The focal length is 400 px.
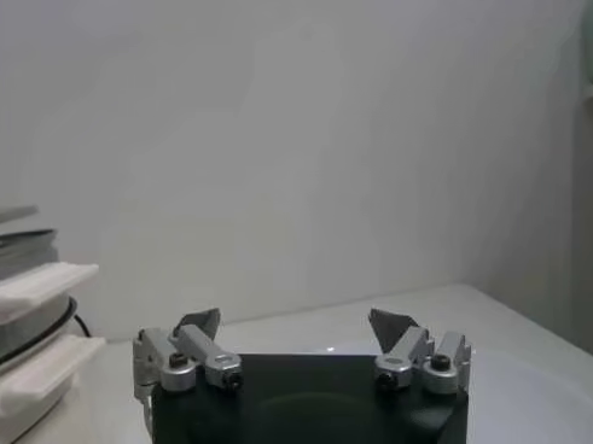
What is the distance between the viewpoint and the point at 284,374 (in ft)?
0.499

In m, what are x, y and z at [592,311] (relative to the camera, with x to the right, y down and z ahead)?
(0.487, 0.148, 0.677)

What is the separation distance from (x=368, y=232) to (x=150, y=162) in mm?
355

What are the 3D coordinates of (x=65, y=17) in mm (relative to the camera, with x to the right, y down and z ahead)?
(-339, -300, 570)

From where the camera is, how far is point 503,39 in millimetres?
606

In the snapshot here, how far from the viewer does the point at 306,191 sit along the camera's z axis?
62.0 centimetres

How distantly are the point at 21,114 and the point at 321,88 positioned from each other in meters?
0.457

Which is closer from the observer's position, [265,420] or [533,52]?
[265,420]

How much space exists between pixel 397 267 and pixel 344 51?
34.0cm

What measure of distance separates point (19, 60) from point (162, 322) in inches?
17.82

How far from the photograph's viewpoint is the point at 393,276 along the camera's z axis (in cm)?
64.7

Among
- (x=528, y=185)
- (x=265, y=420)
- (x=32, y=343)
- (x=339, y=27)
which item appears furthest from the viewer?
(x=528, y=185)

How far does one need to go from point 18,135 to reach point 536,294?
85.9 centimetres

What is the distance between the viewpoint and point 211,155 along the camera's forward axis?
23.87 inches

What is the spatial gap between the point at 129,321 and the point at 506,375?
0.535 m

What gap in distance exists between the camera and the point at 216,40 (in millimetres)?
583

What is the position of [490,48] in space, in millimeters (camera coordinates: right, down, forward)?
(287, -256, 606)

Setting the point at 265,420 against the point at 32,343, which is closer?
the point at 265,420

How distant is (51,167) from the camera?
1.965 ft

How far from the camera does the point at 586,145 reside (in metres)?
0.633

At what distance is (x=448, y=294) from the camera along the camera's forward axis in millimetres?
609

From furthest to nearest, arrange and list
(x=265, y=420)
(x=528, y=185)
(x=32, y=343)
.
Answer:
(x=528, y=185) → (x=32, y=343) → (x=265, y=420)
